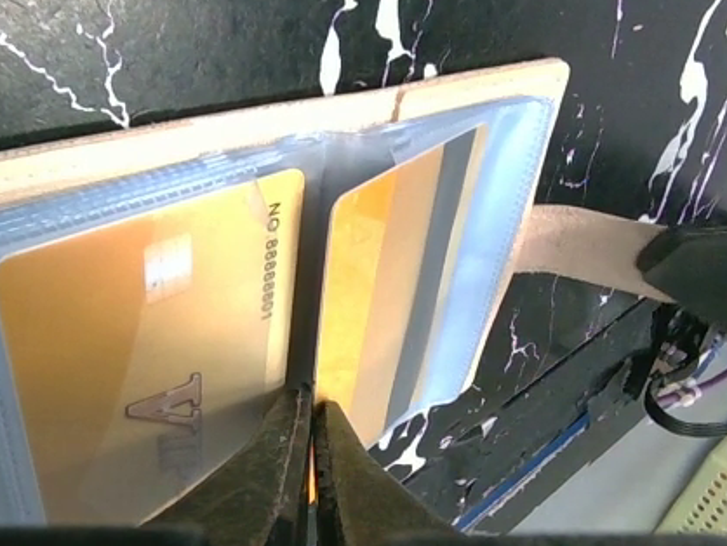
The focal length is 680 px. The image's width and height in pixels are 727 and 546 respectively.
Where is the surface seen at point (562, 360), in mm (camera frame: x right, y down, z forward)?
(83, 37, 289)

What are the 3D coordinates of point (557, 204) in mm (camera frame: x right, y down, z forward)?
(57, -20, 207)

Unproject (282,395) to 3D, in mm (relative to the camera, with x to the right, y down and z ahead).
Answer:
(-17, 25, 138)

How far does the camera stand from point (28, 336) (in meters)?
0.09

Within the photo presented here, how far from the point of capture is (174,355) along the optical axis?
11.3cm

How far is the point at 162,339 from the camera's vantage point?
0.11 m

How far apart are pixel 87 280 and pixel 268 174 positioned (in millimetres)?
34

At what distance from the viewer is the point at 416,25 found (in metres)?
0.13

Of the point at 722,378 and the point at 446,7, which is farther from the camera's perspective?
the point at 722,378

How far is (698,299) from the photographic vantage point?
0.572 feet

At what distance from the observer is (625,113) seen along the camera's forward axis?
0.21m

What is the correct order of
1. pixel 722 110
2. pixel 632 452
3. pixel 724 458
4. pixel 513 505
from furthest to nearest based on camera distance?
pixel 724 458, pixel 632 452, pixel 513 505, pixel 722 110

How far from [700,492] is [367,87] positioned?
2.384 feet

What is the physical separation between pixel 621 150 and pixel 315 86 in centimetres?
13.1

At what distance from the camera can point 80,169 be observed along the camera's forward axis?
3.68 inches

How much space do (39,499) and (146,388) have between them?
0.03 m

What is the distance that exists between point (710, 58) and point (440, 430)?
0.15 metres

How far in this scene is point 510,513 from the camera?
0.34m

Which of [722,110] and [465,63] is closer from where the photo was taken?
[465,63]

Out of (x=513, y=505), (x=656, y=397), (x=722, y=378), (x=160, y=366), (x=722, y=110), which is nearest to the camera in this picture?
(x=160, y=366)

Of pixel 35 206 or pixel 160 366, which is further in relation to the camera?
pixel 160 366

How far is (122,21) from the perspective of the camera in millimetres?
93

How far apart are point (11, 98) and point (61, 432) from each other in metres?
0.05
